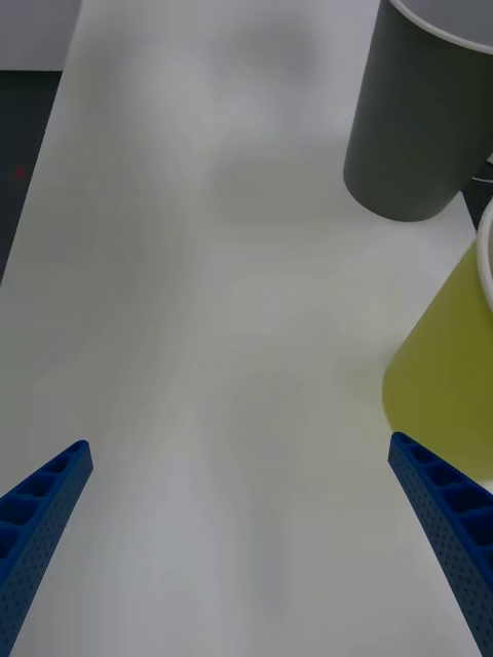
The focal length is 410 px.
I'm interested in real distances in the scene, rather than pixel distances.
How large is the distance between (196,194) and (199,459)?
345 mm

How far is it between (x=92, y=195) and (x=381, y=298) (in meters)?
0.39

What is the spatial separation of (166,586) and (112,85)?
68.6 centimetres

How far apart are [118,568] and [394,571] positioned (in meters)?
0.25

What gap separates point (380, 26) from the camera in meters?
0.40

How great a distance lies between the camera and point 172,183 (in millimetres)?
549

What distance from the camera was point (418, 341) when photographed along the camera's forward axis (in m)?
0.35

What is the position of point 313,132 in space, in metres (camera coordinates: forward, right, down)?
(0.618, 0.110, -0.307)

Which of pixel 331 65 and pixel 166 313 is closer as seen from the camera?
pixel 166 313

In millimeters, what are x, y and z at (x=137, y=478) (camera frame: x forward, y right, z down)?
(378, -99, 138)

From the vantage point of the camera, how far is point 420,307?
488 millimetres

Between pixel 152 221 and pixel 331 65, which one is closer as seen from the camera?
pixel 152 221

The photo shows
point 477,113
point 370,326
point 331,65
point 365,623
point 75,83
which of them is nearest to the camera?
point 365,623

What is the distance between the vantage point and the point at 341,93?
0.67 metres

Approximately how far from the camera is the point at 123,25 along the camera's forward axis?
0.71m

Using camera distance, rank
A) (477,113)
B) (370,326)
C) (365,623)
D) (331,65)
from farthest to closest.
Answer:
(331,65) > (370,326) > (477,113) > (365,623)

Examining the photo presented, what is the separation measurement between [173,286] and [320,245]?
0.20 meters

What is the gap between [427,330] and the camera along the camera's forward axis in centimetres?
32.9

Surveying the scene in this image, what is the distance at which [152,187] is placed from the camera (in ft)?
1.77

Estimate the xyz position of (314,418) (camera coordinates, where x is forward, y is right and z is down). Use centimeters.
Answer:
(42.2, 7.6, 9.0)

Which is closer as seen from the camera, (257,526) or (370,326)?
(257,526)

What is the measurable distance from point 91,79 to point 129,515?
2.112ft

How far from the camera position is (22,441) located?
379 mm
